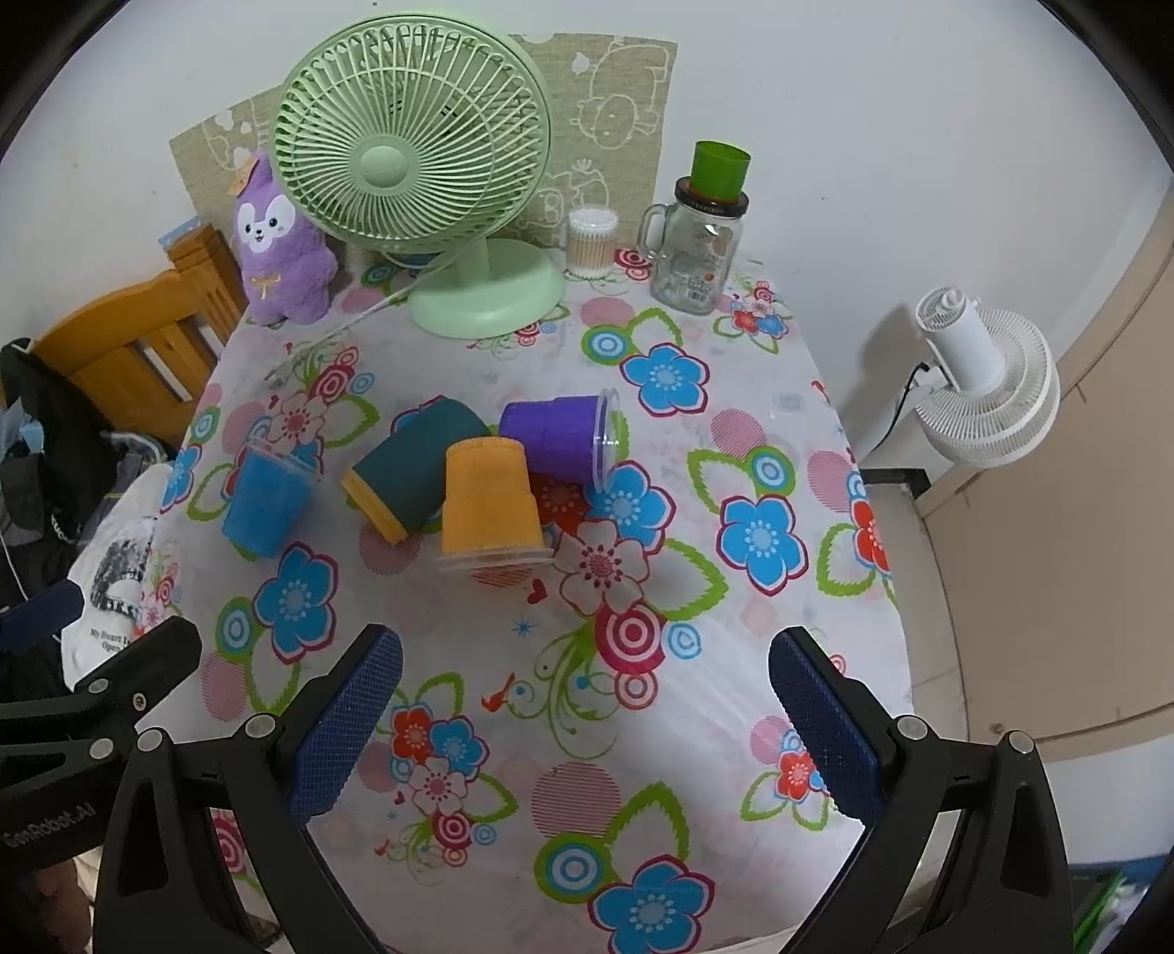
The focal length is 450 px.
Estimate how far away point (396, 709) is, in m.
0.270
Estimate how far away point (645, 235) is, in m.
0.420
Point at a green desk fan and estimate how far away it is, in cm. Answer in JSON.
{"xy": [430, 164], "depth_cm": 22.1}
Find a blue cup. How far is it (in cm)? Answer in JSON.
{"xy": [275, 485], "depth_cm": 28.7}
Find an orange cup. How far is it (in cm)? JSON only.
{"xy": [491, 525], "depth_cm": 26.3}
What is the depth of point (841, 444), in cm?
38.6
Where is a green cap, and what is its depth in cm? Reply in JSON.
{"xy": [719, 166], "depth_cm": 30.5}
